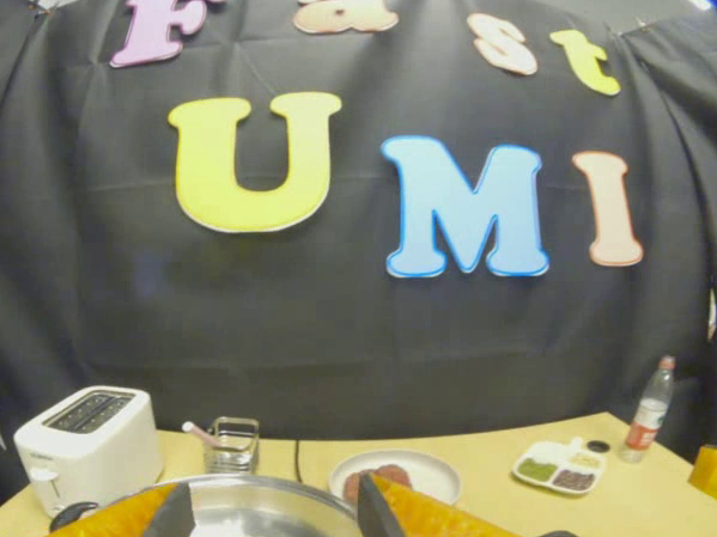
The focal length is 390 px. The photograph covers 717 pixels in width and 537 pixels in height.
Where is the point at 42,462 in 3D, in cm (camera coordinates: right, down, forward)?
(-34.2, 24.7, 26.5)

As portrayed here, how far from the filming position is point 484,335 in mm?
782

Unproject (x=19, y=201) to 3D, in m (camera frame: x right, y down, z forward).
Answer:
(-0.741, -0.198, 0.600)

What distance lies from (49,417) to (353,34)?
1057 millimetres

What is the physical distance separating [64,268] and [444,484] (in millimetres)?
871

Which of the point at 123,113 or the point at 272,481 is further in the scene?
the point at 123,113

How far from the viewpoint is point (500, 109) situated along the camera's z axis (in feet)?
2.681

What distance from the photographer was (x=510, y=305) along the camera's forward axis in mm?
792

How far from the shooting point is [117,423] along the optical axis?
1.257ft

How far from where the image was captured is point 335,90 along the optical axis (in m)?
0.755

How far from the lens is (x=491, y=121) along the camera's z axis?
809 millimetres

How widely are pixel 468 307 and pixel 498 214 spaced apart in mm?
234

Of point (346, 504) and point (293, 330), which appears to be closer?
point (346, 504)

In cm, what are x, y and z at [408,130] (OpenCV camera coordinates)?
(11.9, -33.3, 77.3)

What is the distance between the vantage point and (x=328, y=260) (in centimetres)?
73.1

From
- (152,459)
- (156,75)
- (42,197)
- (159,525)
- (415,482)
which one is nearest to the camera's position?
(159,525)

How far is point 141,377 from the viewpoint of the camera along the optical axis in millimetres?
660

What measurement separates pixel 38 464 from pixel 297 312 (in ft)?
1.759

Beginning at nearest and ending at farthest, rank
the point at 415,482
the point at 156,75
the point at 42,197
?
the point at 415,482 < the point at 42,197 < the point at 156,75

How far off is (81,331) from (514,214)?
971 millimetres

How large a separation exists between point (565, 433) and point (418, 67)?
988 millimetres

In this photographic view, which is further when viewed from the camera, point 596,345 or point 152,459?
point 596,345

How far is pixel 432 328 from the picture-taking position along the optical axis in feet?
2.505
